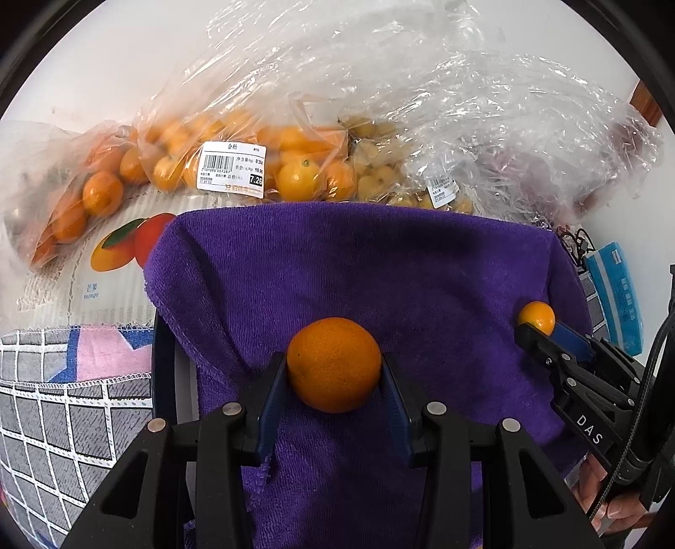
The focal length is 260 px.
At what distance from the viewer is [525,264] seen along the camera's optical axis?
0.186 m

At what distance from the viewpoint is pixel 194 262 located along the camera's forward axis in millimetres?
121

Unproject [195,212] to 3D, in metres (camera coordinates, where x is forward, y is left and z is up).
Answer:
(0.122, 0.075, 0.044)

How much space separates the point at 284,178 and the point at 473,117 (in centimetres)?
14.5

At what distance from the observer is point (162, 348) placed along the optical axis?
0.098m

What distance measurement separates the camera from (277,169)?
0.506ft

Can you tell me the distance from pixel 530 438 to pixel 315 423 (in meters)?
0.099

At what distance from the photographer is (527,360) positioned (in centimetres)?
15.7

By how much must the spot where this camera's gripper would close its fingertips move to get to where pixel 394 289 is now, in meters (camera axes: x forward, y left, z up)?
(0.029, -0.038, 0.037)

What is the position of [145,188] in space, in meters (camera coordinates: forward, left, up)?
(0.169, 0.164, 0.091)

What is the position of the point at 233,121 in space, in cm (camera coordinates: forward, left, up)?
(14.6, 7.1, 12.3)

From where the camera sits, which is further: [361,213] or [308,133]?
[308,133]

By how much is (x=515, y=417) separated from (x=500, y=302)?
0.089m

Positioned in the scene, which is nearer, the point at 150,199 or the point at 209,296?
the point at 209,296

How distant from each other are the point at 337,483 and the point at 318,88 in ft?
0.804

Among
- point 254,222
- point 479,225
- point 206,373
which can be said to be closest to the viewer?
point 206,373

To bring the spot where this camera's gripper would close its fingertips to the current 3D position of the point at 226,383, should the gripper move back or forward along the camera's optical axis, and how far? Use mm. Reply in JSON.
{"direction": "back", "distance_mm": 21}

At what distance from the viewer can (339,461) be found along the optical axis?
114 mm

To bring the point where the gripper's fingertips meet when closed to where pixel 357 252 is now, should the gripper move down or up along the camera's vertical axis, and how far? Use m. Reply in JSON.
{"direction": "up", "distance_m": 0.059}

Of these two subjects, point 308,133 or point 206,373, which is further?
point 308,133

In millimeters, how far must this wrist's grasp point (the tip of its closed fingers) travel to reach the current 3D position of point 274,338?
33

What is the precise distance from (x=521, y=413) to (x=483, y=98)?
0.766 ft

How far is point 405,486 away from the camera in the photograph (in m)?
0.112

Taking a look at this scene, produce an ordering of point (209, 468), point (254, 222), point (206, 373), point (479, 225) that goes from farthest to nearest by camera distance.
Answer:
point (479, 225) → point (254, 222) → point (206, 373) → point (209, 468)

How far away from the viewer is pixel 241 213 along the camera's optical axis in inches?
5.01

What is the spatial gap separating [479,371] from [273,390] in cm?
13.5

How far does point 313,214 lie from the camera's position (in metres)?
0.135
